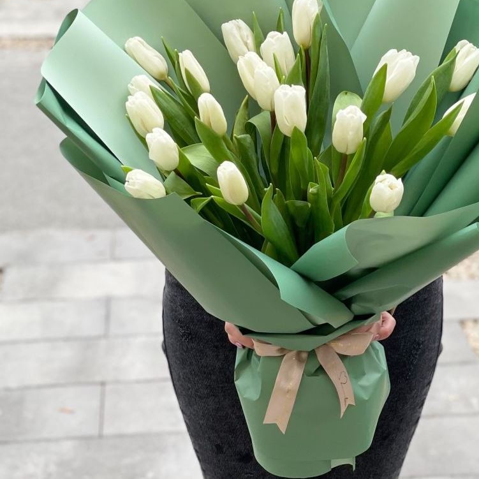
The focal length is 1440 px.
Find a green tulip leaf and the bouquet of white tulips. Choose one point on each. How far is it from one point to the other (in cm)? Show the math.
Green tulip leaf: at (319, 99), depth ≈ 158.2 cm
Bouquet of white tulips: at (286, 134), depth ≈ 149.4 cm
Gap across the image ≈ 5.4 cm
Depth gap = 158.2 - 149.4 = 8.8 cm
Total distance = √(gap across the image² + depth gap²) = √(5.4² + 8.8²) = 10.3 cm
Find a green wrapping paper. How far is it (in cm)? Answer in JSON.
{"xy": [365, 246], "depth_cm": 146.6}
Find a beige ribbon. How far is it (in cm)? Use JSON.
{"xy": [298, 367], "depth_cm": 163.2}
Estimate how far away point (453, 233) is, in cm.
150.3
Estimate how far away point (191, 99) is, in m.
1.579
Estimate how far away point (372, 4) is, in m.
1.688
